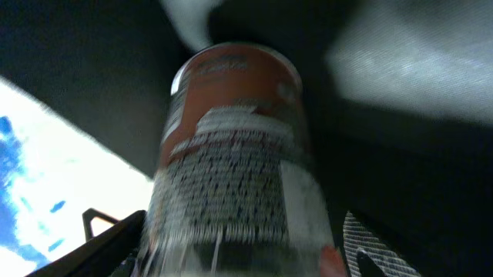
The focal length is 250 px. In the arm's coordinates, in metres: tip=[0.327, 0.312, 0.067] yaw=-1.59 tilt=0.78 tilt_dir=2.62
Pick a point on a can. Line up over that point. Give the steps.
Can: at (236, 220)
Spot straight below the gripper: (312, 83)
Error right in the image ≈ -0.001 m
Error up in the image ≈ 0.034 m, ignoring height (the point only appears below the landing spot because of the viewpoint)
Image right, in the arm's axes = (cos(yaw), sin(yaw)) = (cos(-1.59), sin(-1.59)) = (-0.019, -1.000)
Image up, in the arm's axes = (-sin(yaw), cos(yaw)) = (1.000, -0.019)
Move = error right * image right + error up * image up = -0.001 * (-0.019, -1.000) + 0.034 * (1.000, -0.019) = (0.034, 0.000) m
New position = tip + move = (0.327, 0.312) + (0.034, 0.000) = (0.361, 0.312) m
Length of the move = sqrt(0.034^2 + 0.000^2) = 0.034 m
Lined up already (within 0.02 m)? 0.034 >= 0.02, so no
